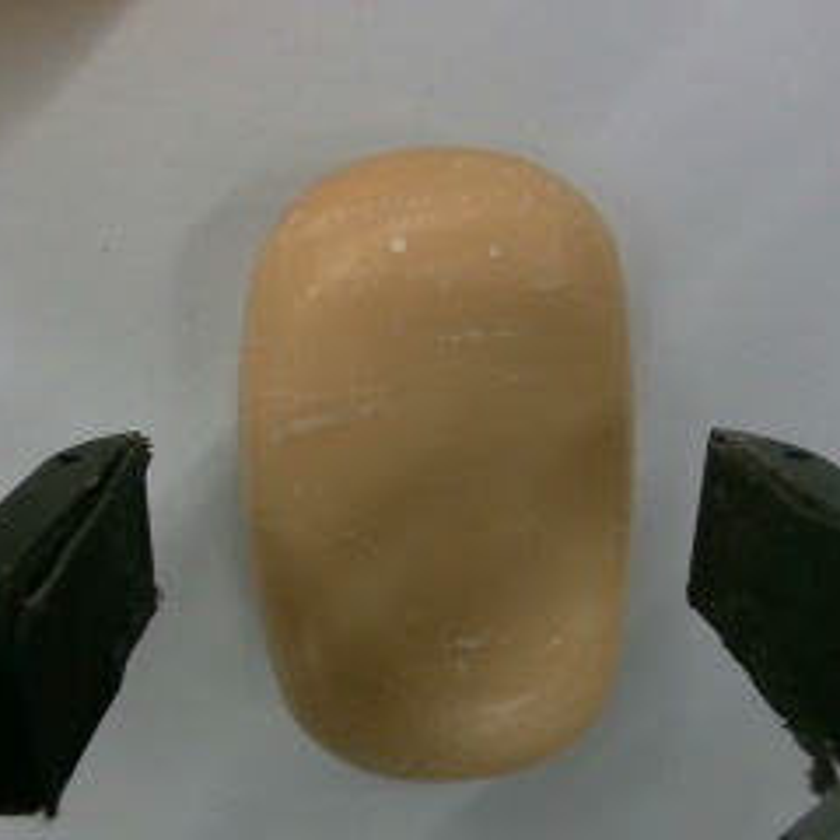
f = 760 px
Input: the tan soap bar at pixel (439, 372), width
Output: 4.4 cm
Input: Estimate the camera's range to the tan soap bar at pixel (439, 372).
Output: 8.4 cm
